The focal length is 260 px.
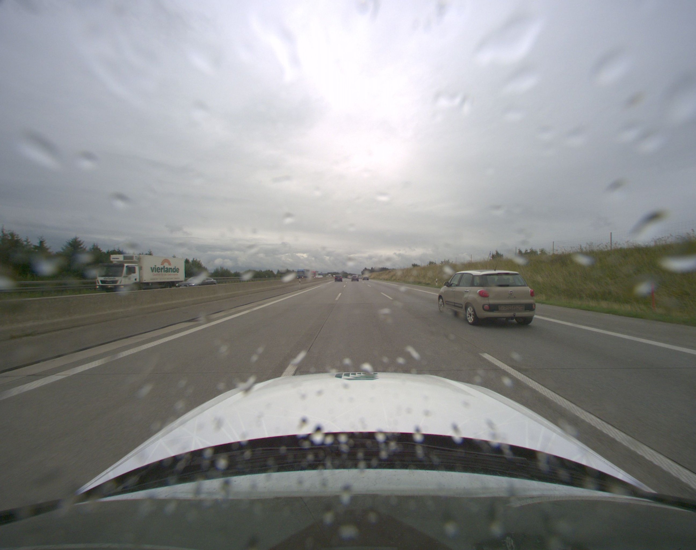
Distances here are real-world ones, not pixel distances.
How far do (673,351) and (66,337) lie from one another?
13162 millimetres

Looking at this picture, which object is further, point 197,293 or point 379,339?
point 197,293

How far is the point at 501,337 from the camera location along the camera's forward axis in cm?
623

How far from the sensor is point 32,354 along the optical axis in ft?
16.9

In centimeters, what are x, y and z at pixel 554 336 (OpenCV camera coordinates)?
(477, 146, 614)

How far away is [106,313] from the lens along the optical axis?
8533 mm

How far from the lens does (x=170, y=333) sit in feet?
23.2

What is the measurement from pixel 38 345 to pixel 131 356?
106 inches

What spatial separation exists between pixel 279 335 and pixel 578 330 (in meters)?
7.77

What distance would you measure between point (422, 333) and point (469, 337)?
1135 mm

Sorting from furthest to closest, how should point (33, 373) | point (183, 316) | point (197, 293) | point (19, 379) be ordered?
point (197, 293) > point (183, 316) > point (33, 373) > point (19, 379)

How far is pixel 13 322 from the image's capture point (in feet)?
20.6

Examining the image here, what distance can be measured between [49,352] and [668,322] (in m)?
15.7

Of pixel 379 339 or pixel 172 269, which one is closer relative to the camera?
pixel 379 339

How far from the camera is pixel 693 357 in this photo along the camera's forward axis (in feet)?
15.1

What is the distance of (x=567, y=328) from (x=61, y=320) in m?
13.9

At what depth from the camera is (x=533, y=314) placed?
5839mm

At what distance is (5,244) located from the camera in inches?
1647

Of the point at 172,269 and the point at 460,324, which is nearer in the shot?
the point at 460,324

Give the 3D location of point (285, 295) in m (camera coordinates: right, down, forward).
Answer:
(-5.43, 1.71, 20.91)

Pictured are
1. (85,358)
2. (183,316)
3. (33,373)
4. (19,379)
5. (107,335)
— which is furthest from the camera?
(183,316)

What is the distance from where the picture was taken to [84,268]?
2028 inches

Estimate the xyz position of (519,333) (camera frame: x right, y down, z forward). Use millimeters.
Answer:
(4149, 1484, 6480)
